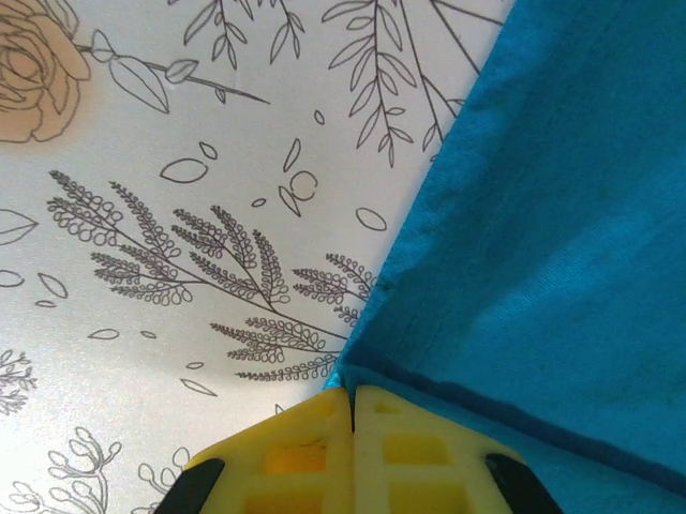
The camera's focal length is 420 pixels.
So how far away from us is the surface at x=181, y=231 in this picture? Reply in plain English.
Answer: The depth is 8.6 cm.
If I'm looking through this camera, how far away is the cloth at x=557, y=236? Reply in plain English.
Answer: 9.7 cm or so.
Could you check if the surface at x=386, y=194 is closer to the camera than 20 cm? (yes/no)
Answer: yes
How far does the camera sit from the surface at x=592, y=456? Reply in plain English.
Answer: I'd estimate 12.8 cm.
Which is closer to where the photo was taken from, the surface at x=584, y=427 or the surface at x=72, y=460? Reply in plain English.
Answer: Closer: the surface at x=72, y=460
